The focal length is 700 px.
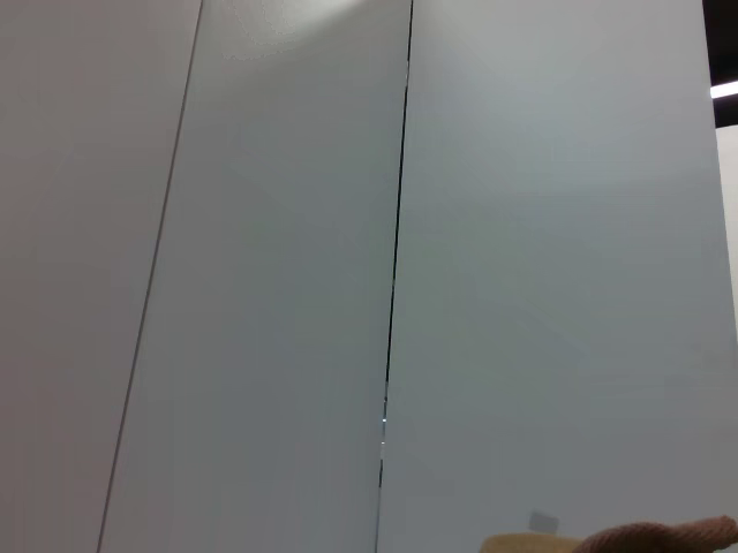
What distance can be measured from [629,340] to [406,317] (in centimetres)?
26.7

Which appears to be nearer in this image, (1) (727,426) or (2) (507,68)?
(1) (727,426)

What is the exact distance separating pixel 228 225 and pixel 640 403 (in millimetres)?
461

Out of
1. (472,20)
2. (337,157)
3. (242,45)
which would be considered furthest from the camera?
(472,20)

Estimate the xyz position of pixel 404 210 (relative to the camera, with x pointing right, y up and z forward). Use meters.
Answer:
(0.058, 0.094, 0.948)

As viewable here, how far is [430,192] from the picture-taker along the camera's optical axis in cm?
93.7

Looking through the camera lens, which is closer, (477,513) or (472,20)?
(477,513)

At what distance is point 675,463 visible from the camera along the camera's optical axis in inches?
27.88

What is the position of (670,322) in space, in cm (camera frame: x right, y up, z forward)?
(32.8, -4.5, 75.3)

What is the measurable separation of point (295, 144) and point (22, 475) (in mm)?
428

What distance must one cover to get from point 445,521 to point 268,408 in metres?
0.259

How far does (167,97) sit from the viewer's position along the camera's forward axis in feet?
1.977

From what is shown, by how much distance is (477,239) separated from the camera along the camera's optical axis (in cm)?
88.6

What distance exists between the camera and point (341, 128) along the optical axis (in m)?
0.844

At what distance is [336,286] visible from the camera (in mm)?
806

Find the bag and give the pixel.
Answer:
[675, 536]

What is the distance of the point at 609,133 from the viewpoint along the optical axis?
0.846m

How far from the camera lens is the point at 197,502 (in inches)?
23.64
